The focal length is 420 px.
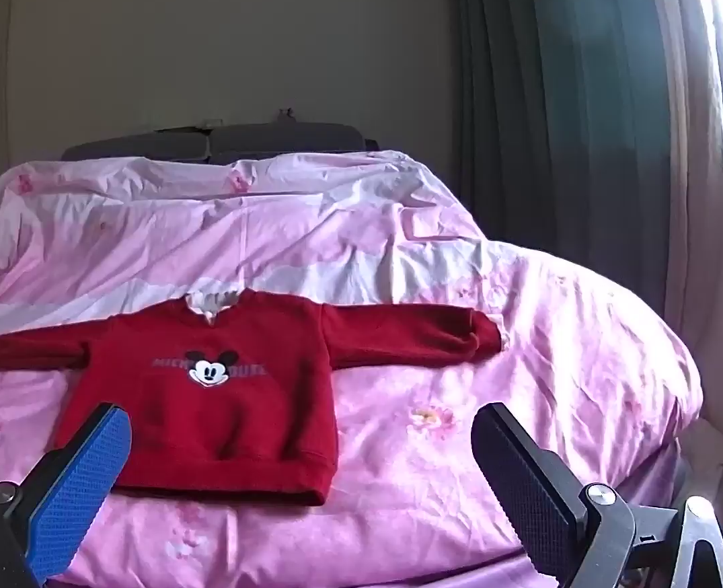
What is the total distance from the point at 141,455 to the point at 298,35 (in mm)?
2641

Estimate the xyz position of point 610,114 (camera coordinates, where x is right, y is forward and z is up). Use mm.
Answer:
(1120, 1451, 754)

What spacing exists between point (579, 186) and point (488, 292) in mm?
1353

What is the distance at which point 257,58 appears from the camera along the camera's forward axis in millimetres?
2261

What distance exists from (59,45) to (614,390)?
3079 millimetres

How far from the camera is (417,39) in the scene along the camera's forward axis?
250.4 centimetres

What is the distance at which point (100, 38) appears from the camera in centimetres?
184.3

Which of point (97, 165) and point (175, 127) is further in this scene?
point (175, 127)

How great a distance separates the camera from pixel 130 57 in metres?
1.973

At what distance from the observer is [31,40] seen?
5.359ft

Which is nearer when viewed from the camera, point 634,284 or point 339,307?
point 339,307

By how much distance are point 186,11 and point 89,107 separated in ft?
2.864

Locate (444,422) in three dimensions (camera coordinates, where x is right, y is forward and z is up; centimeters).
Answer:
(10.8, 50.6, -16.2)

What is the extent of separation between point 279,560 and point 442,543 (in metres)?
0.168

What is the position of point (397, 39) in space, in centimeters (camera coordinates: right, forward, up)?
(30.8, 247.0, 173.7)

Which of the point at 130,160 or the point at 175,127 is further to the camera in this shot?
the point at 175,127

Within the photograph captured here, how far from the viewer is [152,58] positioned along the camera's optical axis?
203.2 cm

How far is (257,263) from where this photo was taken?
2.679ft

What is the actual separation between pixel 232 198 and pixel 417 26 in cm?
234.6

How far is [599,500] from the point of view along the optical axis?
2.81 inches

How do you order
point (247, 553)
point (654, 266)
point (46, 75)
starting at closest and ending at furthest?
point (247, 553)
point (654, 266)
point (46, 75)

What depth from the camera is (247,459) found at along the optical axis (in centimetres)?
40.2

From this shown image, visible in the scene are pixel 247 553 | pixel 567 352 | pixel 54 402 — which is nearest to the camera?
pixel 247 553
